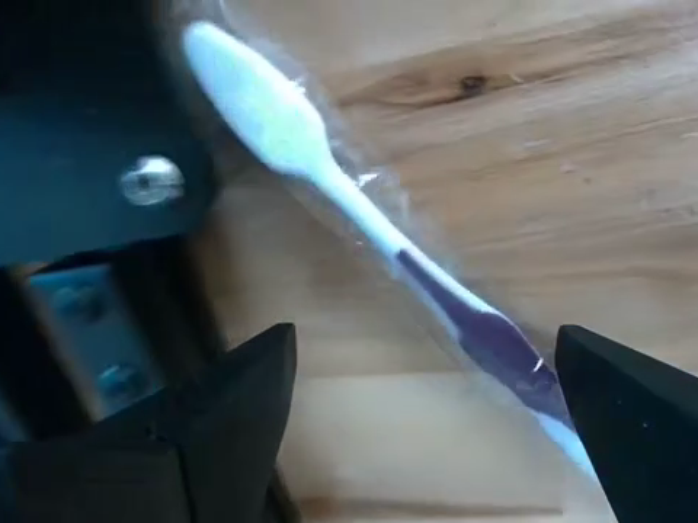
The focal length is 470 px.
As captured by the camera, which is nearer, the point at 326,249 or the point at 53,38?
the point at 53,38

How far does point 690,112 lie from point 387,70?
0.196ft

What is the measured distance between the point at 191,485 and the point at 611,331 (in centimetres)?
9.7

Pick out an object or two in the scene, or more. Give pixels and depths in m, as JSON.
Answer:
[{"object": "wrapped white-and-purple toothbrush", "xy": [348, 204], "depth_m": 0.097}]

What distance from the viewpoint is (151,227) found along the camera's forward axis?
8.8 cm

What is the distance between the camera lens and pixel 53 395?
0.354ft

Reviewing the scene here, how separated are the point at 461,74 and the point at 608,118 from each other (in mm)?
30

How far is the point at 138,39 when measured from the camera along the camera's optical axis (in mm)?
83

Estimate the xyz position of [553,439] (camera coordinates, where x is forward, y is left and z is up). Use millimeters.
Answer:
(124, -56, -49)

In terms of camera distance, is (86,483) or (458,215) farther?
(458,215)

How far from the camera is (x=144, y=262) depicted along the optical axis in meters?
0.100

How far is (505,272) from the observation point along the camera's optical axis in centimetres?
10.6

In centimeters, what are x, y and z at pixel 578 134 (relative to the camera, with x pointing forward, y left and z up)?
(9.2, -4.6, 2.6)

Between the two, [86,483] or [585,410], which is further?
[585,410]

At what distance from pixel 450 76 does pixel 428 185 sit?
0.022 meters

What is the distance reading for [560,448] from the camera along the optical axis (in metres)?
0.125

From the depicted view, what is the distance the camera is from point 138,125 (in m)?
0.085

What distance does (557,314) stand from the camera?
0.359 feet
